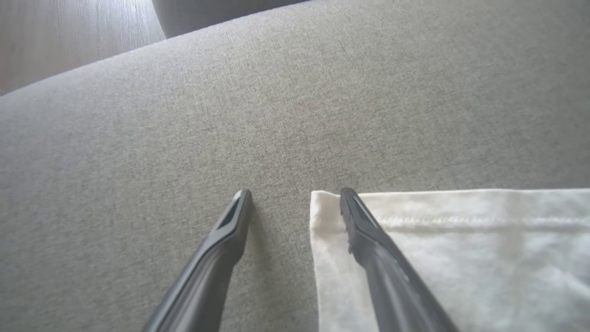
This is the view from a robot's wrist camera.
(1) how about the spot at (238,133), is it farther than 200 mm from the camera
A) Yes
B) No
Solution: B)
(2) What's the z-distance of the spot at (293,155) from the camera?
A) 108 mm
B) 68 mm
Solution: A)
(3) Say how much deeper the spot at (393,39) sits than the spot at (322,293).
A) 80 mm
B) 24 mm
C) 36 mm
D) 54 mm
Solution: C)
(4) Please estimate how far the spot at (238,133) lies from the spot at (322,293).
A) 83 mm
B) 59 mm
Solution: A)
